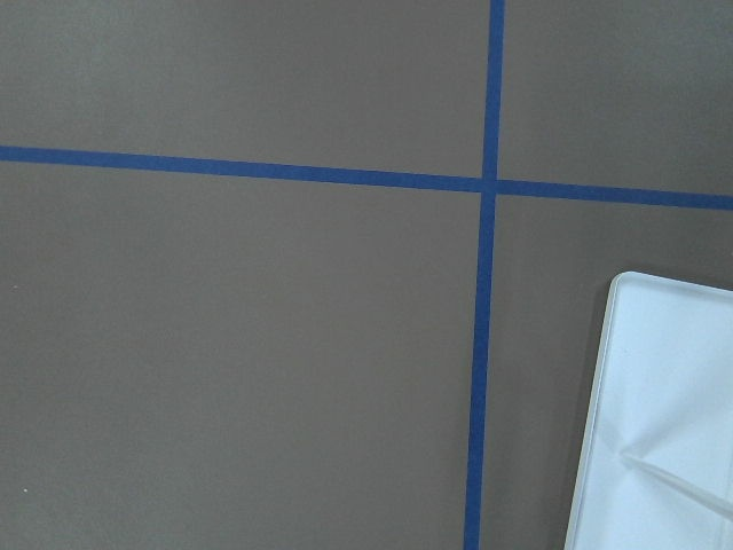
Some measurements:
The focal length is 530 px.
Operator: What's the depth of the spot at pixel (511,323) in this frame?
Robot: 356 mm
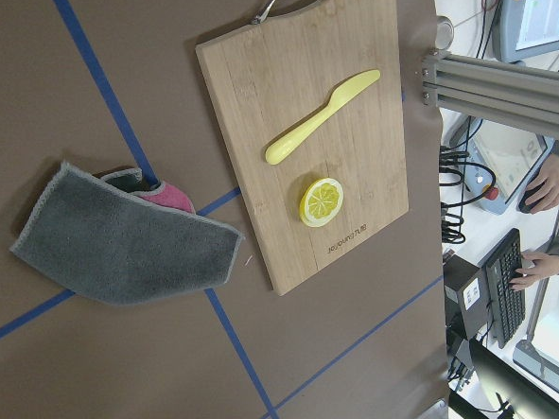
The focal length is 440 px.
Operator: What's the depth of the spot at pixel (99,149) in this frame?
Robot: 392 mm
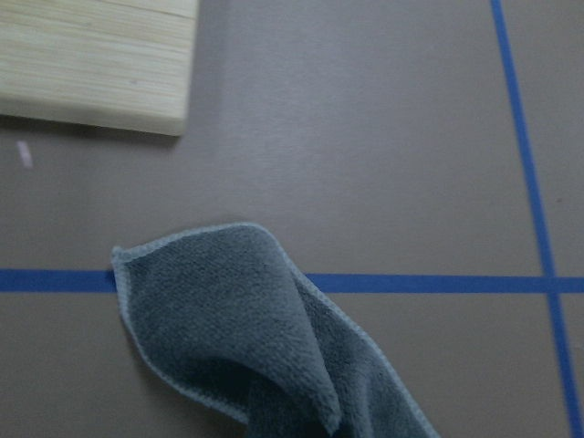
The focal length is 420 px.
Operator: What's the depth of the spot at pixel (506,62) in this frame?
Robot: 308 mm
